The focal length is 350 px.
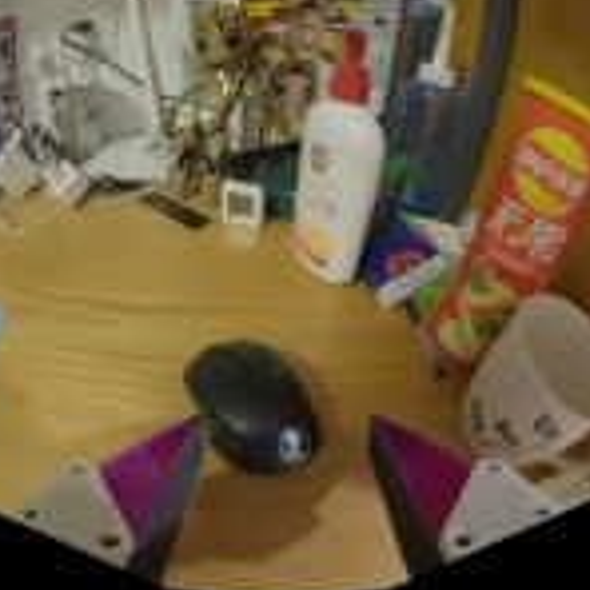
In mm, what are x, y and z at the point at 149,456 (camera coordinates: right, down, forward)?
(-54, 62, 114)

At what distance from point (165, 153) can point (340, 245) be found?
29.3cm

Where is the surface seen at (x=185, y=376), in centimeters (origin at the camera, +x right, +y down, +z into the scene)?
(-6.7, 5.1, 20.4)

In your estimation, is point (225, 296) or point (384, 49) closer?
point (225, 296)

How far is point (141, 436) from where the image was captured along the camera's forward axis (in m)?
0.192

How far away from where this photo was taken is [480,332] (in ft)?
0.730

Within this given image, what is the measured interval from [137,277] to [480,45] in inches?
15.65

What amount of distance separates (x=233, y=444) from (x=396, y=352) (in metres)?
0.144

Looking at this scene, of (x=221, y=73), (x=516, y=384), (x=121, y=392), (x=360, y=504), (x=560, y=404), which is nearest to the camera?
(x=560, y=404)

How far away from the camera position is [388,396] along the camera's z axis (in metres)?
0.232

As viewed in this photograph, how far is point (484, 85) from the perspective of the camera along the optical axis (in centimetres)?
25.3

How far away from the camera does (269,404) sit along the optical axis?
180 millimetres

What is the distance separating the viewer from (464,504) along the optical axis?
80 mm

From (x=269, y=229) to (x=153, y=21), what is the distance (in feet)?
1.207

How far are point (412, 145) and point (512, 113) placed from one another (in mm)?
117

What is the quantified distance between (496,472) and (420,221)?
30.8 cm

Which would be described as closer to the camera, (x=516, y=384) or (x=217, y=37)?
(x=516, y=384)

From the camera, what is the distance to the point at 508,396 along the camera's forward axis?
162 mm

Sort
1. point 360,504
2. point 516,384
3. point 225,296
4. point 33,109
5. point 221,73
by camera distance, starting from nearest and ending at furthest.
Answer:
1. point 516,384
2. point 360,504
3. point 225,296
4. point 221,73
5. point 33,109

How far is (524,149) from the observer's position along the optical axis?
149mm

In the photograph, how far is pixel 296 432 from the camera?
0.574 feet

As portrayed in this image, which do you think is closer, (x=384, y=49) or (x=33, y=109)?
(x=384, y=49)

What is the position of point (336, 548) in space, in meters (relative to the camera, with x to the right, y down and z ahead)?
(0.025, 0.142, 0.156)
